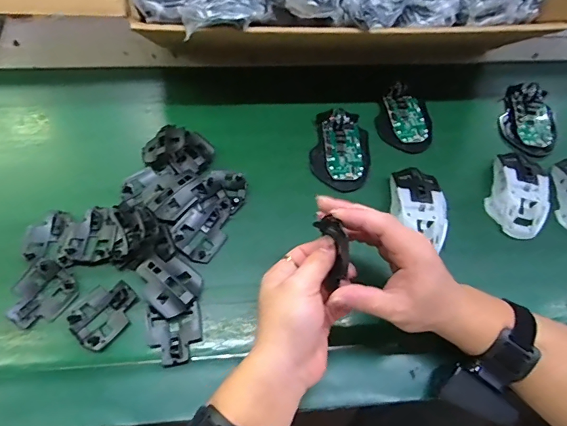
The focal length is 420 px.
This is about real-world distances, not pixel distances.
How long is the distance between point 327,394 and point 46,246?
326 millimetres

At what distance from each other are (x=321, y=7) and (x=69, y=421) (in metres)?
0.478

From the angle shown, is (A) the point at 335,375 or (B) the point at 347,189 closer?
(A) the point at 335,375

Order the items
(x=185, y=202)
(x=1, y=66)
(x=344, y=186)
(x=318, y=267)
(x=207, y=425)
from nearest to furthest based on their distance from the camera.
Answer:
(x=207, y=425) < (x=318, y=267) < (x=185, y=202) < (x=344, y=186) < (x=1, y=66)

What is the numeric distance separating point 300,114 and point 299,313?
0.327 metres

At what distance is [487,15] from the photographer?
492 millimetres

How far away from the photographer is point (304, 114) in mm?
576

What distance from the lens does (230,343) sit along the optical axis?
1.371 ft

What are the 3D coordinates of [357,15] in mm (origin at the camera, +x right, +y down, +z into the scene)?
(78, -210, 446)

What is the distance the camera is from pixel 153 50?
59.9 cm

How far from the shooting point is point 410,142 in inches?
21.20

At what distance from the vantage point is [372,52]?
546 mm

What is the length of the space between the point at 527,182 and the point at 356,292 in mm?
274

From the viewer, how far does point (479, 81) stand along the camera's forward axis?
65.4 centimetres

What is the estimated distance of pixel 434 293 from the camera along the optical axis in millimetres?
356

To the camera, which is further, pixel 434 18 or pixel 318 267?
pixel 434 18

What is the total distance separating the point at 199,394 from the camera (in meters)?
0.391

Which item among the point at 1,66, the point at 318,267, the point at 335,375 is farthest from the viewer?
the point at 1,66

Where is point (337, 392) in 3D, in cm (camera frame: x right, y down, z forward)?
(5.1, 16.9, 39.4)

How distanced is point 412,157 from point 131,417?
0.422 m

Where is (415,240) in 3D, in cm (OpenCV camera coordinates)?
(11.0, 2.3, 35.0)

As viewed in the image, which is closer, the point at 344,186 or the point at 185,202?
the point at 185,202

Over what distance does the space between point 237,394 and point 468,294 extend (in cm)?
21.5
